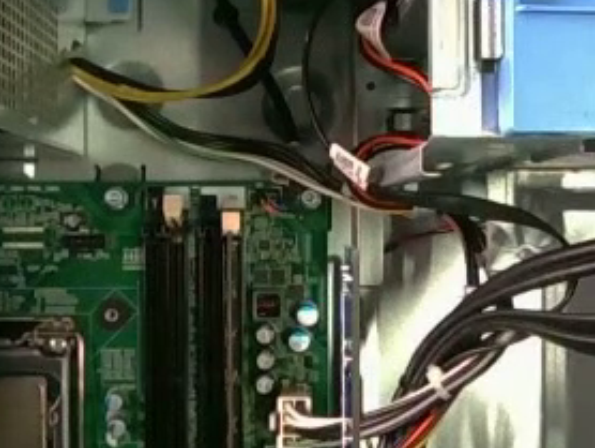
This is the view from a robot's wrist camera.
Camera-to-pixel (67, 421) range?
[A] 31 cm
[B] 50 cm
A

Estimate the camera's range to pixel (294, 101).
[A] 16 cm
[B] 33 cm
B

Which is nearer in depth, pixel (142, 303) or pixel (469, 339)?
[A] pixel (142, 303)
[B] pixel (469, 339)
B

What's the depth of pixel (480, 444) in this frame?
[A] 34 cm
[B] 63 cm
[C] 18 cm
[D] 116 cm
A

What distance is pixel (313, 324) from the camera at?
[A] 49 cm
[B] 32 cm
B

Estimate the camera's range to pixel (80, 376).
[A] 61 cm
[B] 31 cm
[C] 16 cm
B

